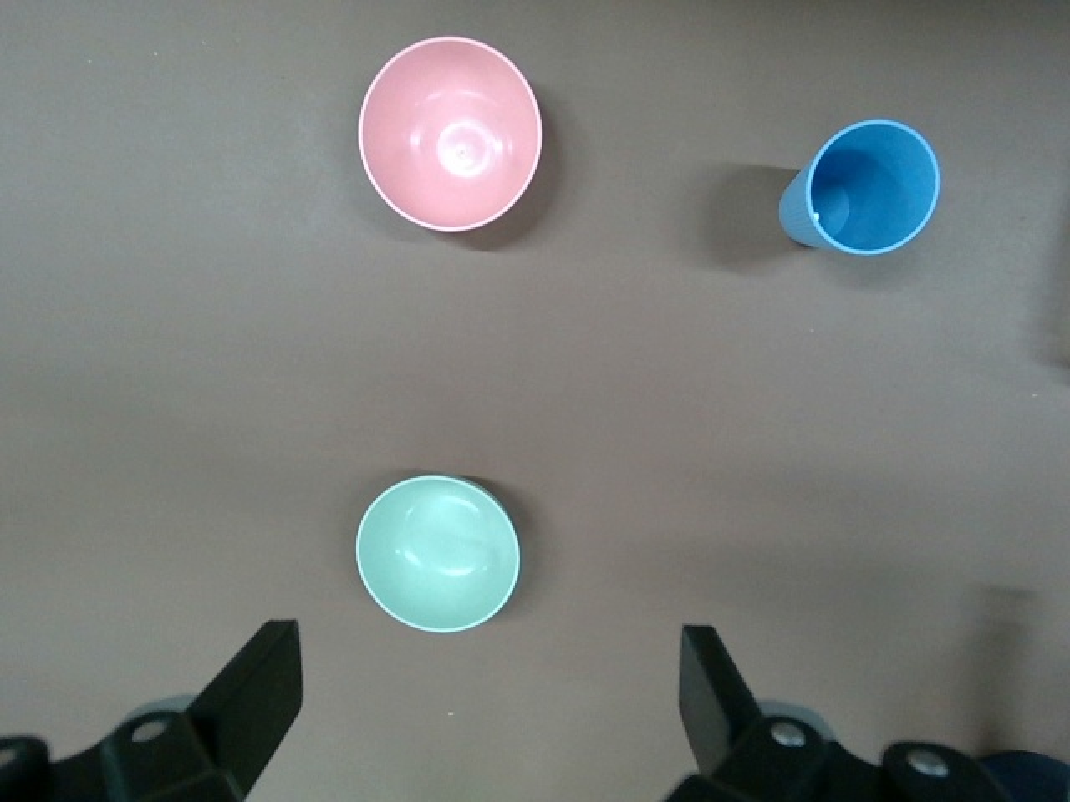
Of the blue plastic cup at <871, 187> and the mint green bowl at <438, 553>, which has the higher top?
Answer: the blue plastic cup
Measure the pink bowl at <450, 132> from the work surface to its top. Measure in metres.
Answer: 0.043 m
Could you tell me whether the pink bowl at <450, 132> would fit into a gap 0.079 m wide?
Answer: nope
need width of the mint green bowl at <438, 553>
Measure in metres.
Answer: 0.136 m
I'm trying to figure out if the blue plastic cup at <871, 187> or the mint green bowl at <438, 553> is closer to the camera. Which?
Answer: the blue plastic cup
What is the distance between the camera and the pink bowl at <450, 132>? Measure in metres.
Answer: 0.512 m
